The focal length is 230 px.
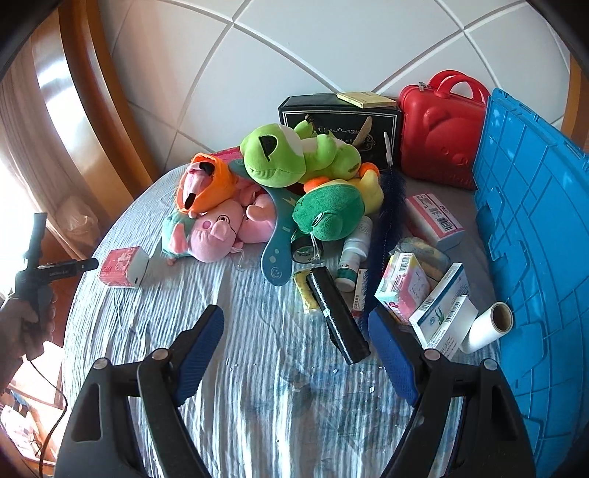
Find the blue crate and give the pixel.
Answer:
(533, 228)

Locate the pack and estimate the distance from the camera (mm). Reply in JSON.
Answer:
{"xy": [123, 266], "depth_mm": 388}

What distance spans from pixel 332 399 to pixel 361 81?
2.238ft

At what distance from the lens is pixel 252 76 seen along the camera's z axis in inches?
19.09

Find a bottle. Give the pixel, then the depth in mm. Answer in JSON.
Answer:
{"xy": [353, 250], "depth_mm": 360}

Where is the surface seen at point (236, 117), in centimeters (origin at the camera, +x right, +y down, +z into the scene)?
(-17.8, -40.7, 59.9)

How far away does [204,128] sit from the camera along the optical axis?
0.64m

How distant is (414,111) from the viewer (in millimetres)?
365

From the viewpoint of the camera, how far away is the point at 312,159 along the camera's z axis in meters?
0.33

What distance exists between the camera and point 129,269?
38.7 cm

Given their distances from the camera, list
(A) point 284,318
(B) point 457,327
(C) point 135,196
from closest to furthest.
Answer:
1. (B) point 457,327
2. (A) point 284,318
3. (C) point 135,196

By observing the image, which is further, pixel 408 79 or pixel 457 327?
pixel 408 79

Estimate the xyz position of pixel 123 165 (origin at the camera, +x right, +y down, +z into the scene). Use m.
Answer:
(-0.662, -0.323, 0.649)

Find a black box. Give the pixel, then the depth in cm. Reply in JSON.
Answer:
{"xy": [339, 121], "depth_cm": 44.3}

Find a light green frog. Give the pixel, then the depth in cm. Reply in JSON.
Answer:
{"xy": [294, 154], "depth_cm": 31.5}

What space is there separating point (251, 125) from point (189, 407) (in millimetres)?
722

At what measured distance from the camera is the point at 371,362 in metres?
0.28

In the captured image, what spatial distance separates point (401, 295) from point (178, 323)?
1.188 feet

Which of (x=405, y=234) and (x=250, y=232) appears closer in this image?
(x=405, y=234)

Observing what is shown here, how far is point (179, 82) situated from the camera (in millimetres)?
498

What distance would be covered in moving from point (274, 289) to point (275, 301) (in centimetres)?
2.3

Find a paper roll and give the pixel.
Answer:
(485, 327)

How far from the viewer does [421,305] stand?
0.27 metres
